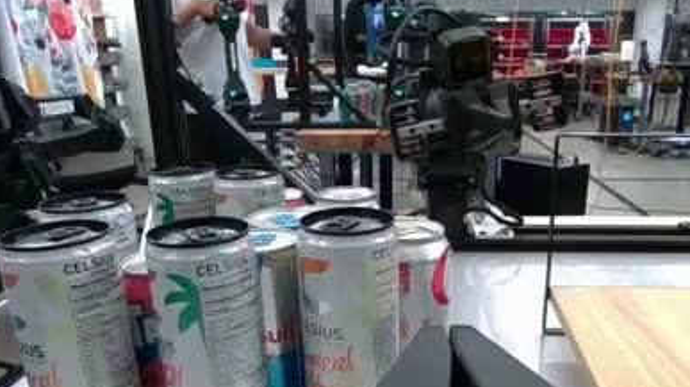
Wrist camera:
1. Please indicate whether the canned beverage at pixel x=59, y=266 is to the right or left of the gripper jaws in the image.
left
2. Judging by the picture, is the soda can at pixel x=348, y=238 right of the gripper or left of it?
left
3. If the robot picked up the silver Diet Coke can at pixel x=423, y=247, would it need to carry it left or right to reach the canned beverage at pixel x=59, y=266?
left
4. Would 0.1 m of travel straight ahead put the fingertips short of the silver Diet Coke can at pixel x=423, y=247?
yes
